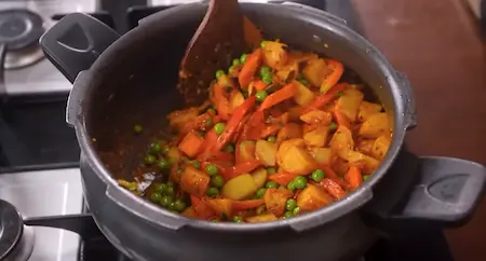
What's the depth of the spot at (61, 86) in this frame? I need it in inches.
35.7 in

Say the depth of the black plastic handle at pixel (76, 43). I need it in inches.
32.4 in

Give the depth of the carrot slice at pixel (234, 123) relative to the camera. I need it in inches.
33.8 in

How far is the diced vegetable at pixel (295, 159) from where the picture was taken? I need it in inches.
32.3 in

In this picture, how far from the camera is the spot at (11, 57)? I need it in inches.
36.4 in

